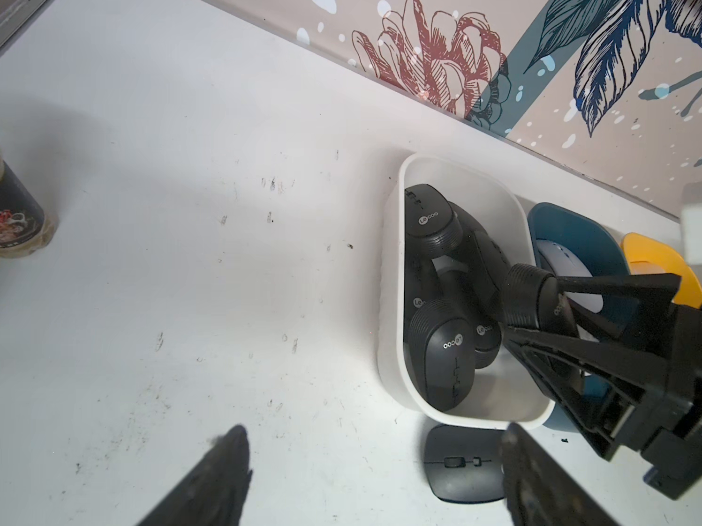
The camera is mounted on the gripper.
### The surface at (59, 93) is how far from the camera? (in mm) Just the number.
293

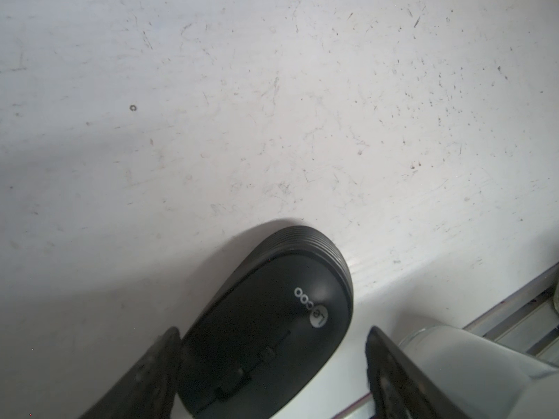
### The surface at (212, 148) is how far from the camera? (in mm) Just the number.
125

